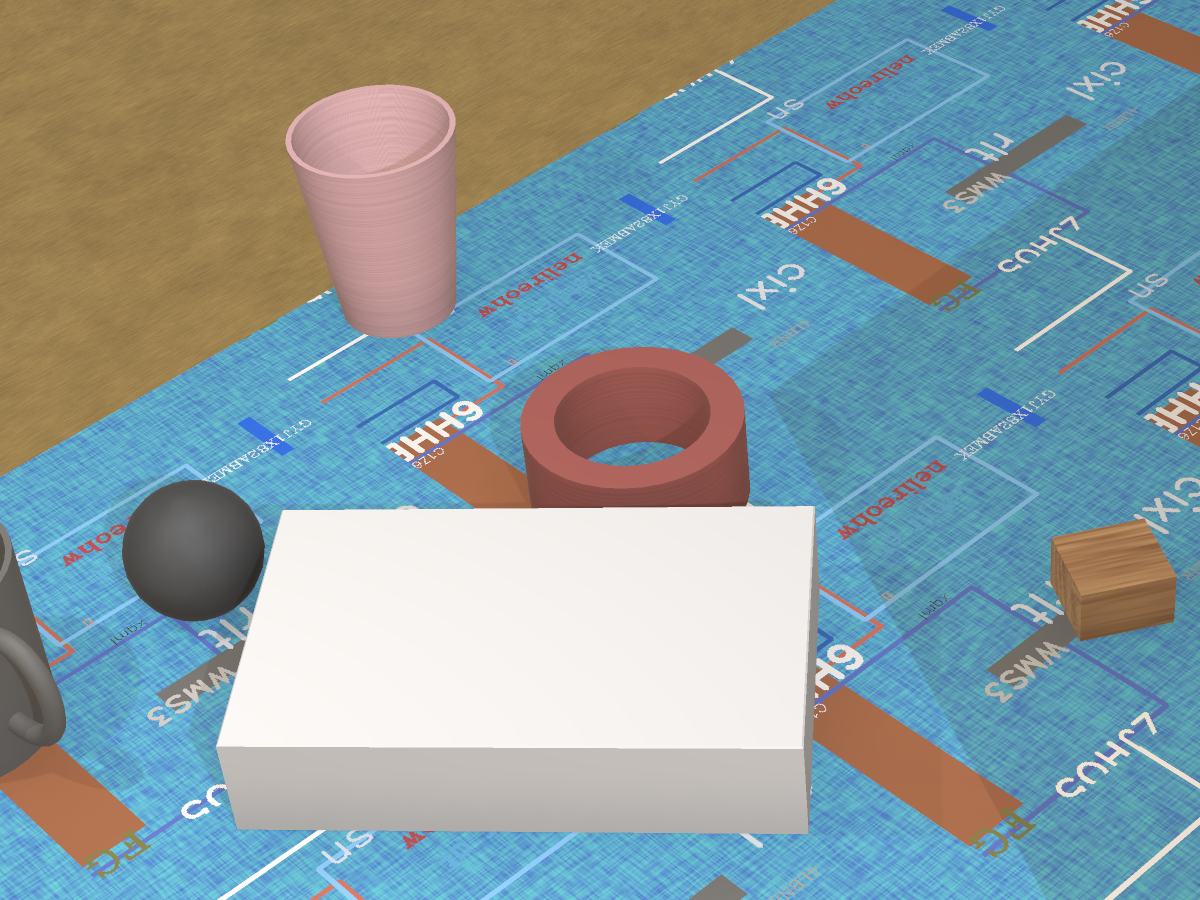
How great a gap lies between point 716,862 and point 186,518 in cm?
29.9

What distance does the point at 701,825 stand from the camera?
1131 mm

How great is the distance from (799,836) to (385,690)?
188 mm

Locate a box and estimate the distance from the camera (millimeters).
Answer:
(530, 672), 1144 millimeters

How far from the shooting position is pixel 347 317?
143.9 centimetres

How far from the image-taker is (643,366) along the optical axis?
51.63 inches

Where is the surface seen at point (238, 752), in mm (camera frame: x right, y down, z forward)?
(-153, 128, 1129)

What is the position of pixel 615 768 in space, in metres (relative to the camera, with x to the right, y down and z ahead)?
(0.006, 0.133, 1.113)

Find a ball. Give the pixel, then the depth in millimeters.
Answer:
(193, 550), 1224 millimeters

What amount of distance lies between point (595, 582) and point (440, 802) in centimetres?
12.3

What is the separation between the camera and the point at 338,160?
1.43m

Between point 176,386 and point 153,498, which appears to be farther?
point 176,386

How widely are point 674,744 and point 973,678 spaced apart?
0.16 meters

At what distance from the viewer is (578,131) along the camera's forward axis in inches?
128.25

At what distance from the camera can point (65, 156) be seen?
10.893ft

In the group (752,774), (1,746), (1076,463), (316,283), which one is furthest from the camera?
(316,283)

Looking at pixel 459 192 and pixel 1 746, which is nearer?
pixel 1 746

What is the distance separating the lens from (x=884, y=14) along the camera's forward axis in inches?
64.67

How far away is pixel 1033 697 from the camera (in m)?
1.18
